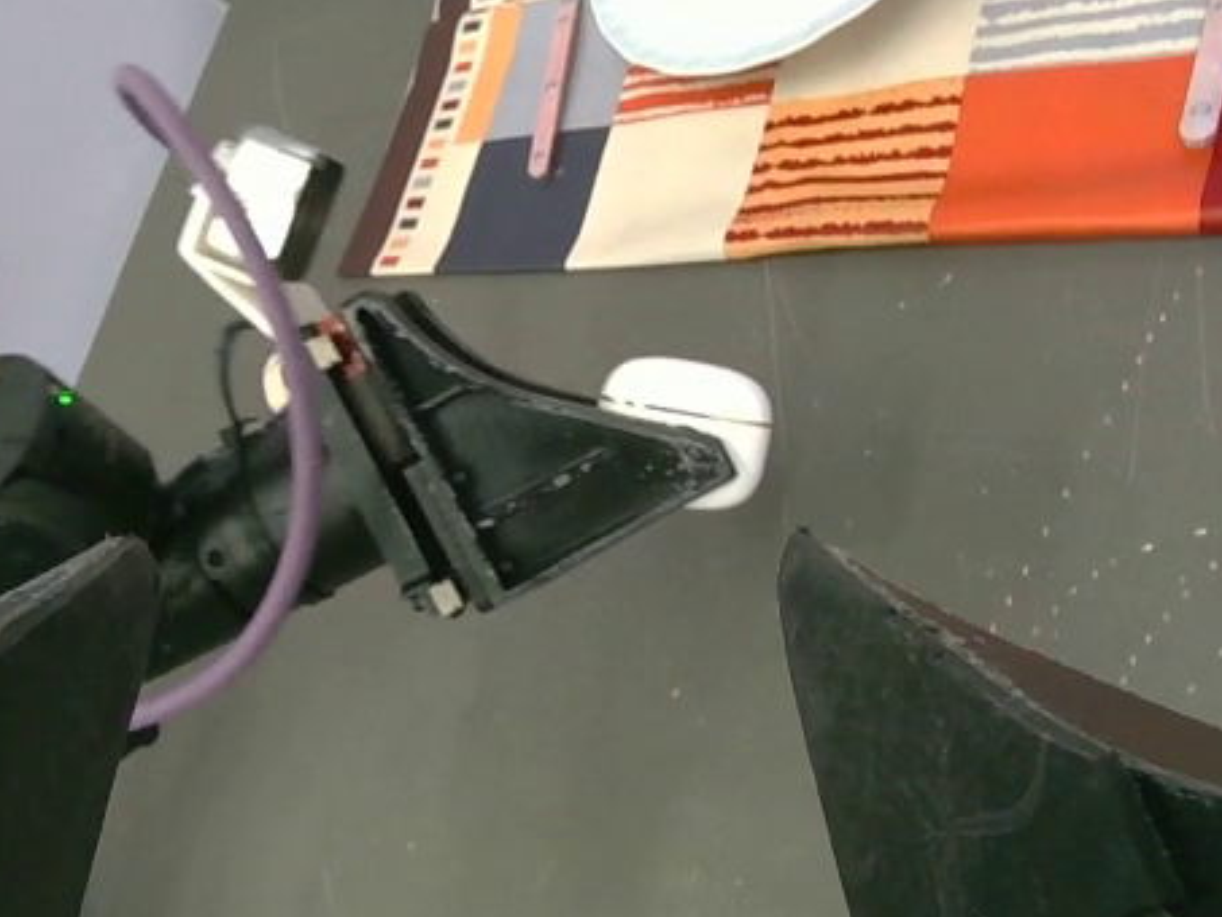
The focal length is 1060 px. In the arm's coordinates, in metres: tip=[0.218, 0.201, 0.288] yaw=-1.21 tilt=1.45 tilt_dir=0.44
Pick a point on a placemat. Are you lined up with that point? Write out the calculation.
Placemat: at (999, 103)
Spot straight below the gripper: (966, 839)
Error right in the image ≈ 0.081 m
Error up in the image ≈ 0.275 m
Image right, in the arm's axes = (cos(yaw), sin(yaw)) = (cos(-1.21), sin(-1.21)) = (0.353, -0.936)
Image up, in the arm's axes = (-sin(yaw), cos(yaw)) = (0.936, 0.353)
Move = error right · image right + error up · image up = 0.081 · (0.353, -0.936) + 0.275 · (0.936, 0.353) = (0.286, 0.021) m
New position = tip + move = (0.218, 0.201) + (0.286, 0.021) = (0.504, 0.222) m
Distance to move = √(0.286² + 0.021²) = 0.287 m
Lined up (within 0.02 m)? 0.287 ≥ 0.02, so no
